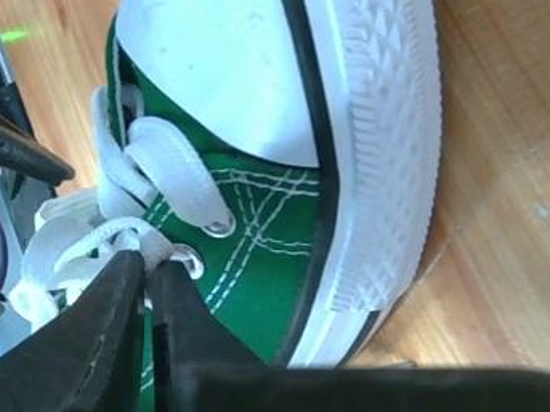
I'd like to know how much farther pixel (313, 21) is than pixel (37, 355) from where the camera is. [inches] Pixel (313, 21) sits 1.1 inches further back.
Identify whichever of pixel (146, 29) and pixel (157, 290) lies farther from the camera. Pixel (146, 29), I'd say.
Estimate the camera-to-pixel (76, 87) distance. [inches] Looks like 12.8 inches.
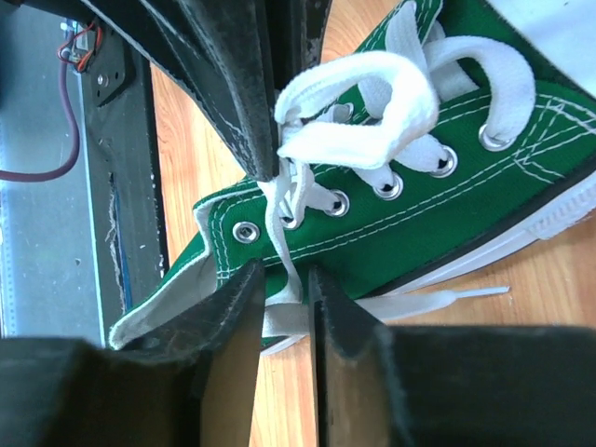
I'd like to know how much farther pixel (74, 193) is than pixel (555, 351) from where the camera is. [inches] Pixel (74, 193) sits 15.9 inches further back.
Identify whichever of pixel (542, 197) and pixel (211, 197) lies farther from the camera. Pixel (211, 197), I'd say.
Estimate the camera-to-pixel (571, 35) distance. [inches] Looks like 3.8 inches.
